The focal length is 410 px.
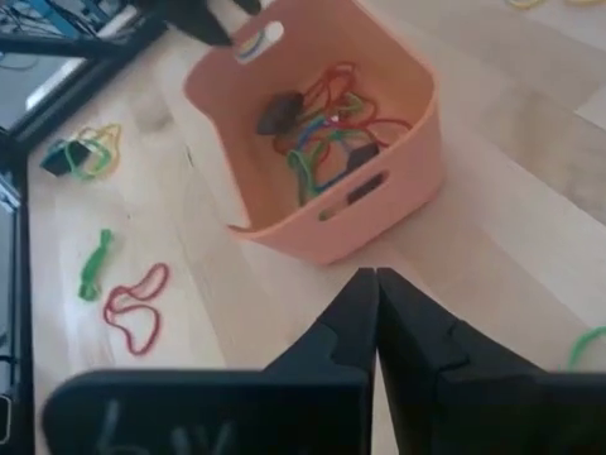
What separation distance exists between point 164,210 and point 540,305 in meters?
0.335

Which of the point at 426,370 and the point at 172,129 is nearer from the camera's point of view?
the point at 426,370

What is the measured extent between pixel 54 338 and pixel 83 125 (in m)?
0.325

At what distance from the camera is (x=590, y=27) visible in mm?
265

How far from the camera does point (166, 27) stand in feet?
2.019

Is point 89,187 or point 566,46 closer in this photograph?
point 566,46

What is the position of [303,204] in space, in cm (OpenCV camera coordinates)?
(0.1, -1.8, 31.7)

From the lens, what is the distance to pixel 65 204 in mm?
518

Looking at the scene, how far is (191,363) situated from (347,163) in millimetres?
184

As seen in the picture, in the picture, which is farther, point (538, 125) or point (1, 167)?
point (1, 167)

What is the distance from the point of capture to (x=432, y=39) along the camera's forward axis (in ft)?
1.101

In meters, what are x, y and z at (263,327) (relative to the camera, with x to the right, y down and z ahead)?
(-0.027, 0.069, 0.287)

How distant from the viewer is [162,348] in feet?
1.072

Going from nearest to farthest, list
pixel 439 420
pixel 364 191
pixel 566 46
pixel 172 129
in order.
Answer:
pixel 439 420, pixel 364 191, pixel 566 46, pixel 172 129

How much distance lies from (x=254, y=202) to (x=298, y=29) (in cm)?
16.3

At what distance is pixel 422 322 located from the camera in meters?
0.074

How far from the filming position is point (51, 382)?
37.5cm

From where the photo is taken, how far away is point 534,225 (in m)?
0.225

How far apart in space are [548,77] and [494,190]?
0.093m

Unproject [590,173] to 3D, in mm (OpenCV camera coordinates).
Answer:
(165, -31, 222)

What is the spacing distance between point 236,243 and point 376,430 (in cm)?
18.1

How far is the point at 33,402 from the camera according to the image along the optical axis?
0.379 m

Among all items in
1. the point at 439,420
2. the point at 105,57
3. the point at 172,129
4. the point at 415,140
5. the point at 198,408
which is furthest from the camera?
the point at 105,57
